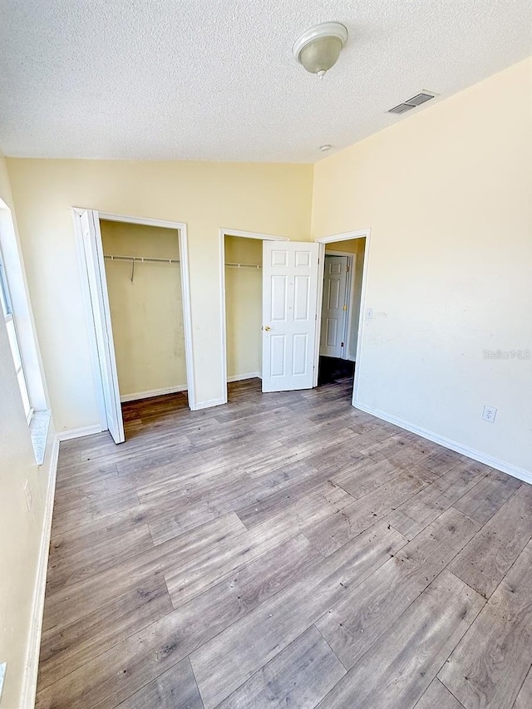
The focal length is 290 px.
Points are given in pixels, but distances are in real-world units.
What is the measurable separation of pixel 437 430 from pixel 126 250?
401 cm

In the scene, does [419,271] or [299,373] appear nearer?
[419,271]

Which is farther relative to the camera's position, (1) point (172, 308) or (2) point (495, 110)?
(1) point (172, 308)

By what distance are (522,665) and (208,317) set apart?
3.38 metres

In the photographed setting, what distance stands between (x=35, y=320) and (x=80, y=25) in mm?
2145

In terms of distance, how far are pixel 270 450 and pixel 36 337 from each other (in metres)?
2.33

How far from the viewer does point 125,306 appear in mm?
3668

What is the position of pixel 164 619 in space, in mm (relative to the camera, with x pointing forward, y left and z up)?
(1349, 472, -1230)

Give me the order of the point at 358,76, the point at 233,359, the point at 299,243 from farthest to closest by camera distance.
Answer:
the point at 233,359 → the point at 299,243 → the point at 358,76

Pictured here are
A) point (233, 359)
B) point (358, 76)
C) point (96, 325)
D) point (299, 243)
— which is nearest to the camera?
point (358, 76)

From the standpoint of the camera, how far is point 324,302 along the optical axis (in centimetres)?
607

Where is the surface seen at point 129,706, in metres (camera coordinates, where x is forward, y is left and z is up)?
(1.06, 0.50, -1.29)

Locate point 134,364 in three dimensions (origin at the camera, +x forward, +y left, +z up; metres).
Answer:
(3.87, 1.76, -0.13)

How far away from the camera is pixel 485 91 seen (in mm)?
2227

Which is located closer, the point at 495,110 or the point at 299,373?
the point at 495,110

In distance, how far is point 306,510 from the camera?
1.99 meters

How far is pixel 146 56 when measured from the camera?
1.49 metres

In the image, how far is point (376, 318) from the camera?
3.31 m

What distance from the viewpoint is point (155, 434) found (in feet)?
9.84

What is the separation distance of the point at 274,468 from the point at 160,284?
9.09 feet

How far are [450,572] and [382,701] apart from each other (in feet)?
2.50

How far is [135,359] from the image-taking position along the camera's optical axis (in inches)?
152

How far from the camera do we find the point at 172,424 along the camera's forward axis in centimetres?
322
